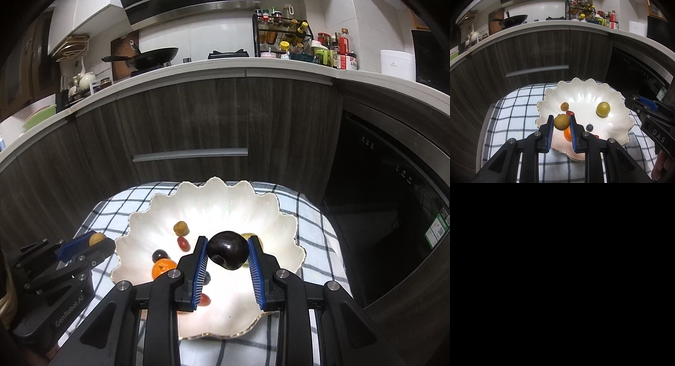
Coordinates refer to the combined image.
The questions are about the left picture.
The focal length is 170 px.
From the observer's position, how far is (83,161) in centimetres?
77.6

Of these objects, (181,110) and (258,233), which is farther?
(181,110)

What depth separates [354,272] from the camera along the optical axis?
18.78 inches

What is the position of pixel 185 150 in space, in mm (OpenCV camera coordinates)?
(-193, -199, 761)

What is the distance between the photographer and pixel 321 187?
808 millimetres

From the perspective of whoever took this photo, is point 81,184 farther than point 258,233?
Yes

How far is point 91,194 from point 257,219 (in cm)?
109.2

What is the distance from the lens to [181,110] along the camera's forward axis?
0.642 m

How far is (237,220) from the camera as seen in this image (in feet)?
1.057

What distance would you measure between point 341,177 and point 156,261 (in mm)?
731

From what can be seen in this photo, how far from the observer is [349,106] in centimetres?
47.6

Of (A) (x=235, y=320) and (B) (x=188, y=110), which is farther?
(B) (x=188, y=110)

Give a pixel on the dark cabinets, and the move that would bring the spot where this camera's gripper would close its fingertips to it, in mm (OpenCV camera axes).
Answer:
(183, 118), offset (-186, -353, 537)

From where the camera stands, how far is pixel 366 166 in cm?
43.6

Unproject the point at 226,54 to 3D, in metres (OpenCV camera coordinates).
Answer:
(-0.003, -0.672, 0.641)

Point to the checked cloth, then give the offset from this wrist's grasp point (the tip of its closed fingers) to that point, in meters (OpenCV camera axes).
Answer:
(315, 214), offset (0.186, 0.007, 0.204)

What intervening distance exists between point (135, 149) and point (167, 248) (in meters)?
0.674

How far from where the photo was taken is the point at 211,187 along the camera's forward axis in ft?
1.122

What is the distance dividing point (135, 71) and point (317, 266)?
3.761 feet
